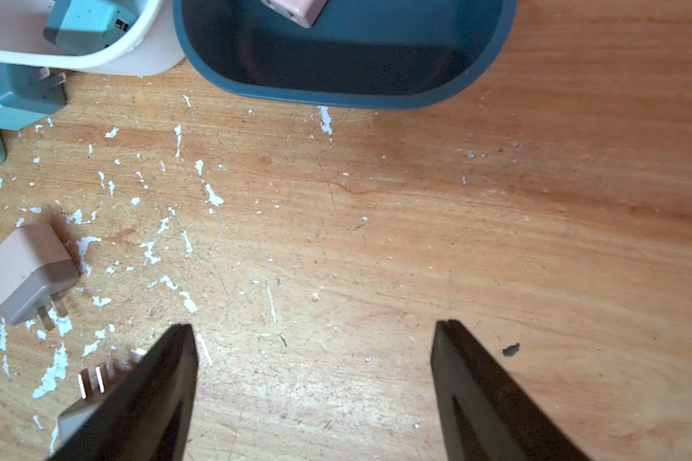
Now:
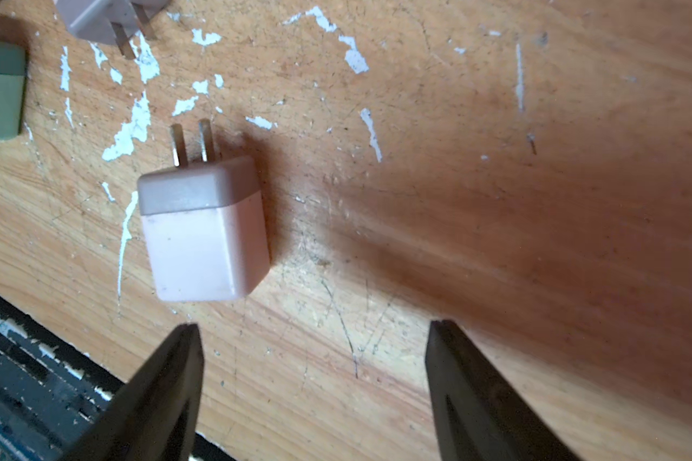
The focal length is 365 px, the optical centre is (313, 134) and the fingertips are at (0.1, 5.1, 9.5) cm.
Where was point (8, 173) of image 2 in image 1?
out of view
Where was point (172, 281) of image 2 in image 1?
out of view
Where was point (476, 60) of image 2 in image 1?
[250, 298]
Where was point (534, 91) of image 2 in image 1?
[279, 311]
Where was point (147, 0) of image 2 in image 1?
[60, 289]
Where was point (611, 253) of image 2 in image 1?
[330, 395]
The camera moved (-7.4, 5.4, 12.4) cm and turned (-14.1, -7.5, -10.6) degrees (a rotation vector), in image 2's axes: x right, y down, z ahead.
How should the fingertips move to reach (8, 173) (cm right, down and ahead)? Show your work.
Match in image 1: out of view, so can't triangulate
Depth ≈ 19.8 cm
Right of the camera = (x - centre x) · depth / focal length = (8 - 313) · 19.8 / 365 = -16.5 cm
Down from the camera = (y - centre y) · depth / focal length = (173 - 134) · 19.8 / 365 = 2.1 cm
From the fingertips = (right, down, depth) - fingertips = (-16.5, 2.1, 19.8) - (0.1, 5.1, 9.5) = (-16.6, -3.0, 10.3) cm
Between the fingers? no
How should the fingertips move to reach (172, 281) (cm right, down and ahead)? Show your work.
Match in image 1: out of view, so can't triangulate
Depth ≈ 13.7 cm
Right of the camera ≈ -5.3 cm
Down from the camera ≈ 5.1 cm
From the fingertips = (right, down, depth) - fingertips = (-5.3, 5.1, 13.7) - (0.1, 5.1, 9.5) = (-5.4, 0.0, 4.2) cm
Between the fingers? no
